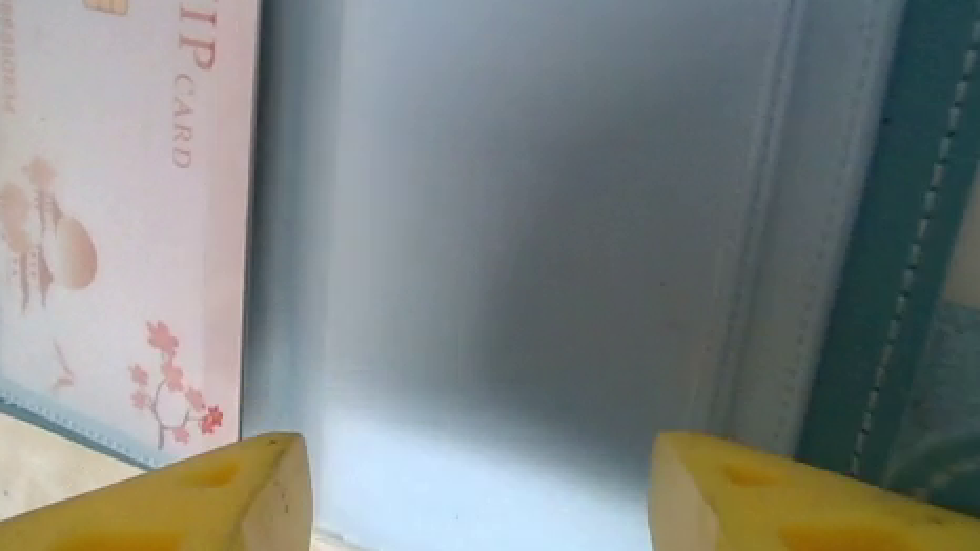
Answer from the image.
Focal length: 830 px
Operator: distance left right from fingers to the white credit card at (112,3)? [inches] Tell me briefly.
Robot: I'd say 2.2 inches to the left.
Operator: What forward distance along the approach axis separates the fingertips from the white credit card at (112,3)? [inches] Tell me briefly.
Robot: Approximately 2.1 inches.
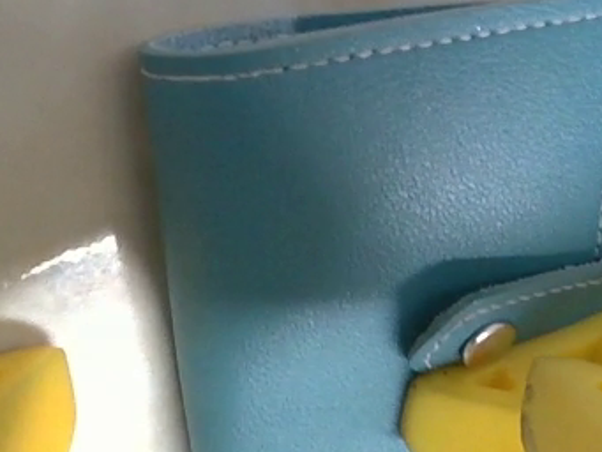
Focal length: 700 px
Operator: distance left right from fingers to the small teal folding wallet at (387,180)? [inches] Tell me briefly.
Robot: I'd say 0.5 inches to the right.
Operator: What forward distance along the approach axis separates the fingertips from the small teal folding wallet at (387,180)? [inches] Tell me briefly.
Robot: Approximately 0.6 inches.
